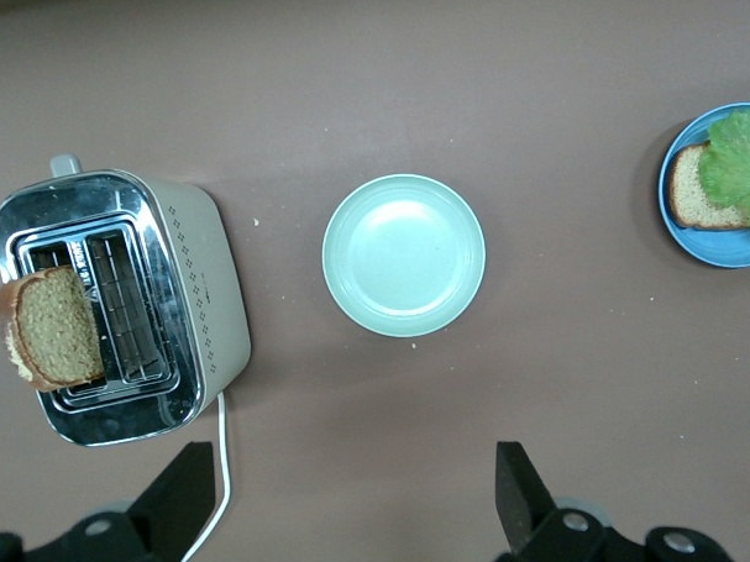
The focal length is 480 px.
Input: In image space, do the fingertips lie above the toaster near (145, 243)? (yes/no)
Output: No.
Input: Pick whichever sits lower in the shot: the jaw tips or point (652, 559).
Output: Point (652, 559).
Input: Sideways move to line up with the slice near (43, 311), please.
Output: Left by 28.2 centimetres.
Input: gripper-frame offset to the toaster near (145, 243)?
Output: Left by 20.4 centimetres, up by 6.3 centimetres, forward by 26.3 centimetres.
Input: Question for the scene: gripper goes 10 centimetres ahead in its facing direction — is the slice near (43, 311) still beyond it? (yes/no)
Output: Yes.
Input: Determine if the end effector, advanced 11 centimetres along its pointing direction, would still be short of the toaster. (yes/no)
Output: Yes.
